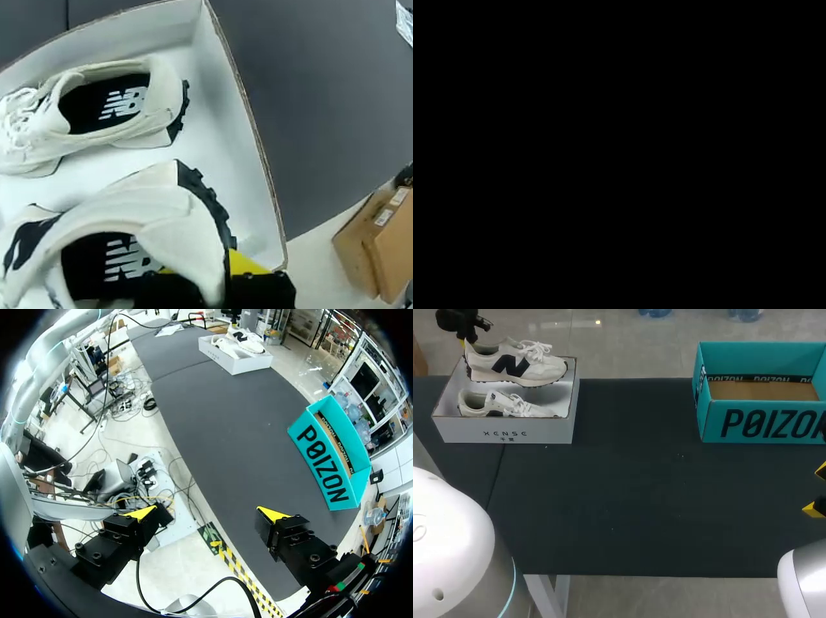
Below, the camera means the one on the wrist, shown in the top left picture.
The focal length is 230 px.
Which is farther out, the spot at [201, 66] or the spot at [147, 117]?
The spot at [201, 66]
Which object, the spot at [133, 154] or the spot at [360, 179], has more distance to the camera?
The spot at [360, 179]
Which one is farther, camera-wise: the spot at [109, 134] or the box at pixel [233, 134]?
The box at pixel [233, 134]
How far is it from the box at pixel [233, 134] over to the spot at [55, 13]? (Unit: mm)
356 mm
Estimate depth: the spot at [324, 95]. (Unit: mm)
327 mm
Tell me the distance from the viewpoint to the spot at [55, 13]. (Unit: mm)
256 mm
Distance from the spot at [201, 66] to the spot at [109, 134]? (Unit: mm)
153 mm
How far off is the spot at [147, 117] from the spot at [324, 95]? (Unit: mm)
289 mm
